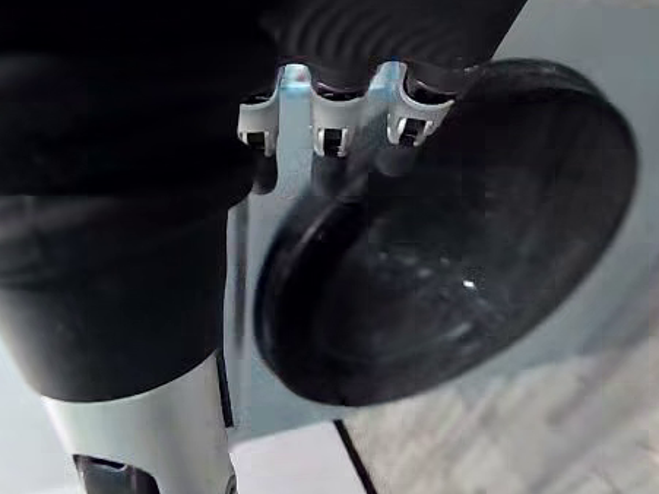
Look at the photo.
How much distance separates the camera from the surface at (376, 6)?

3.0 inches

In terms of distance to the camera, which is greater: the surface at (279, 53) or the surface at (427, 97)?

the surface at (427, 97)

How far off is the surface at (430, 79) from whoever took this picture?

5.3 inches

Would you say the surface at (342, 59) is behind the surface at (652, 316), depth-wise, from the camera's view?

nope

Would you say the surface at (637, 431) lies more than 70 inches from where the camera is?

nope

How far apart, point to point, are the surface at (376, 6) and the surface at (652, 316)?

33.9 inches

